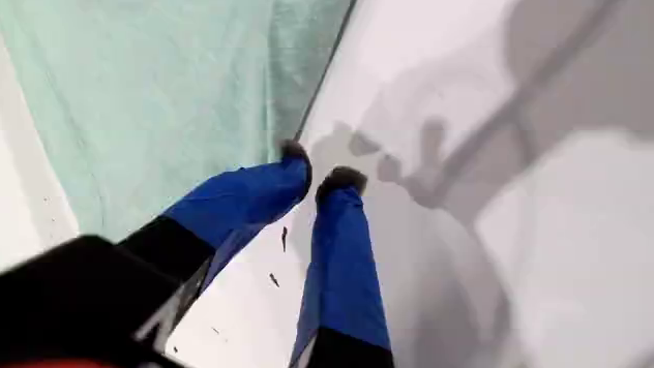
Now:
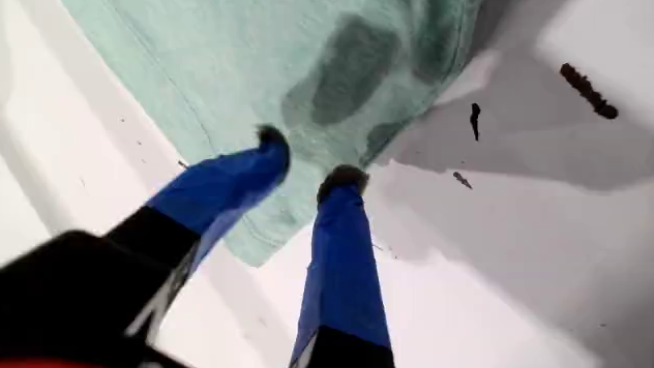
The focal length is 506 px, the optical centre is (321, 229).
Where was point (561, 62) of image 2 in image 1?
hidden
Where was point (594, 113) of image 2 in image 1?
hidden
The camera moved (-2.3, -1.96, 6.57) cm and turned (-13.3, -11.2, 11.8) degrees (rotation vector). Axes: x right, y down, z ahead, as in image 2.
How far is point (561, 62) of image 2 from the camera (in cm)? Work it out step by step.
In image 1: hidden, so can't triangulate
Depth by eye: about 12.8 cm
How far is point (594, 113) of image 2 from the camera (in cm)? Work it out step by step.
In image 1: hidden, so can't triangulate
Depth by eye: about 12.9 cm
